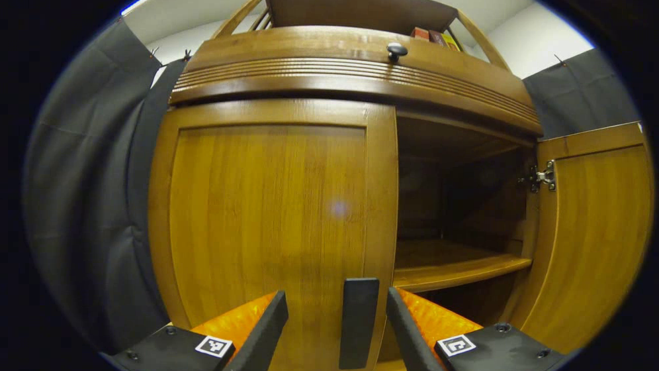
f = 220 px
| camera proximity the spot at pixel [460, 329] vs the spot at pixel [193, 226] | The spot at pixel [460, 329]. |
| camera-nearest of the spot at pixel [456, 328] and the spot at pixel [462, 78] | The spot at pixel [456, 328]. |
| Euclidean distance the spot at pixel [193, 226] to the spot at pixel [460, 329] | 0.256 metres. |
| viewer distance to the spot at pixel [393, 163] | 0.203 metres. |
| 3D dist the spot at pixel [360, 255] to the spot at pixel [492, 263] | 0.246 metres. |
